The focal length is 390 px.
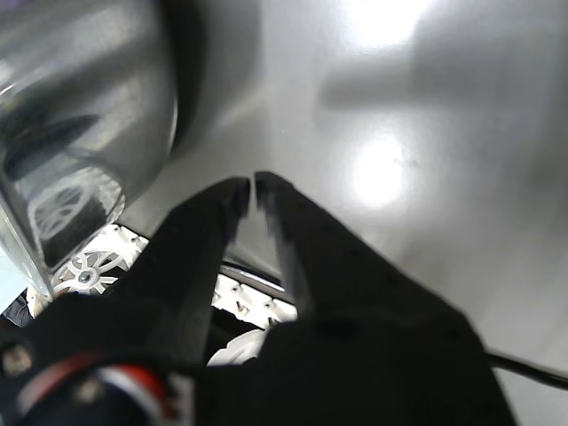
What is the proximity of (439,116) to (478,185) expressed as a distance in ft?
0.095

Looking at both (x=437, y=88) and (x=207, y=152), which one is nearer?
(x=437, y=88)

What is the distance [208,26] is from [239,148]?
6.0 centimetres

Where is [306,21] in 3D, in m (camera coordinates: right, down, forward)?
(0.010, -0.064, 0.113)

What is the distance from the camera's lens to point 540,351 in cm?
14.0

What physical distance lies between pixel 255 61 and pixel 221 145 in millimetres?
52

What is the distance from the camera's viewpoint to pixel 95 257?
289mm

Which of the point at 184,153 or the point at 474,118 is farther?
the point at 184,153

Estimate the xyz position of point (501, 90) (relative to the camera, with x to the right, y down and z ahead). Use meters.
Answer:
(0.067, -0.037, 0.092)

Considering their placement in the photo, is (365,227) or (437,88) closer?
(437,88)

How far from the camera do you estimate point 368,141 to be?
133mm

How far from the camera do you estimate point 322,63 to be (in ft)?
0.399

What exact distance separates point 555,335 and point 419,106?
127 mm

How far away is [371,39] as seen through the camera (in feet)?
0.348

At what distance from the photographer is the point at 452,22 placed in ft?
0.286

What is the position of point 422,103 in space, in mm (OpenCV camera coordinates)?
(47, -36, 111)

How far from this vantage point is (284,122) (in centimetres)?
14.9

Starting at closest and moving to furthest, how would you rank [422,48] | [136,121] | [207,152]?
[422,48], [136,121], [207,152]

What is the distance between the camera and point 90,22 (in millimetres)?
101

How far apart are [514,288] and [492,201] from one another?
4.5 cm

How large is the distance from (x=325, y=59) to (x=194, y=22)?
5.8cm

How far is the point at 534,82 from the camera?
0.271 feet

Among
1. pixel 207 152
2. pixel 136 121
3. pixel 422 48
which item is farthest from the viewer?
pixel 207 152
